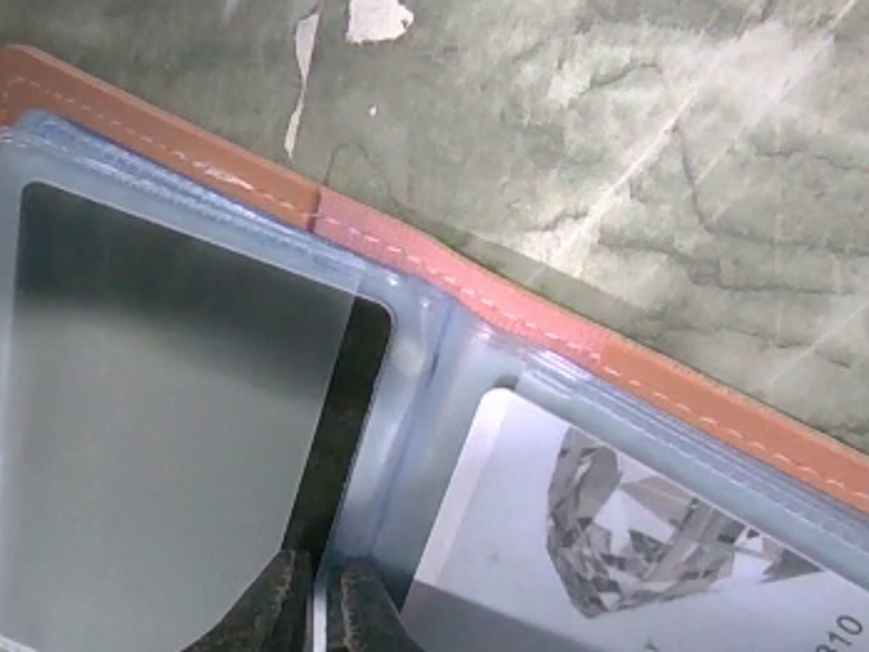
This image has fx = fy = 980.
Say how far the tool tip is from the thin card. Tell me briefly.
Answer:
Close to 4.0 cm.
